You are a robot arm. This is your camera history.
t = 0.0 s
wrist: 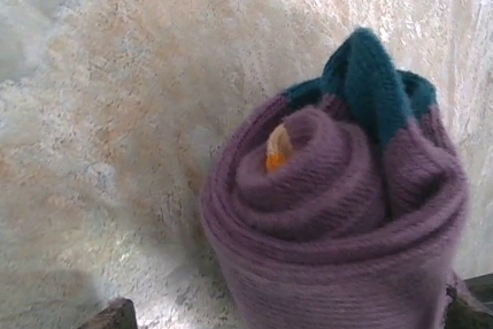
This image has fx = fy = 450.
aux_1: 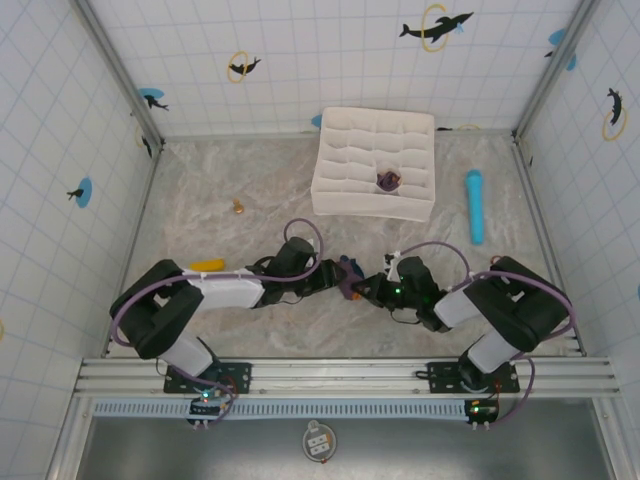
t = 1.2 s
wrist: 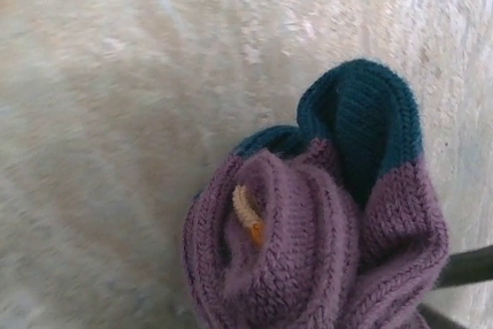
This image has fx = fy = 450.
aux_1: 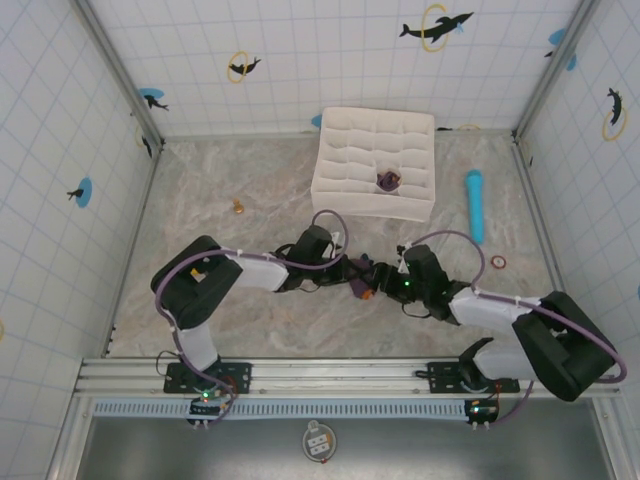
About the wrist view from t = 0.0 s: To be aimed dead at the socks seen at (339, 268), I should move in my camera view up.
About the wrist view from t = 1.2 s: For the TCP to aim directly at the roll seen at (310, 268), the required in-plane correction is 3 millimetres right and 27 millimetres up.
